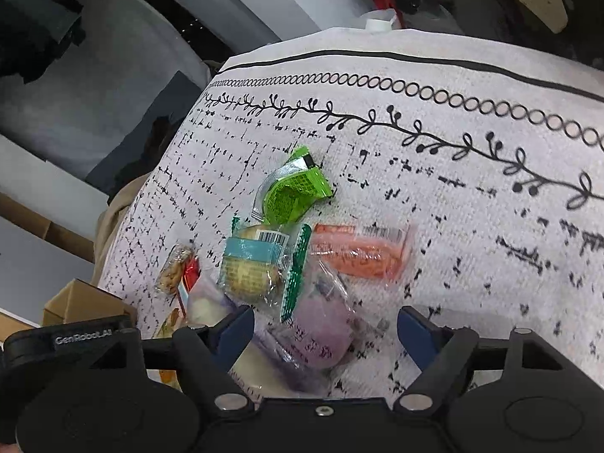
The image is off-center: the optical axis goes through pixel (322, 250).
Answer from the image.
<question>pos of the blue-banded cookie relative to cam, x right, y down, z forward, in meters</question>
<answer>[-0.044, 0.020, 0.190]</answer>
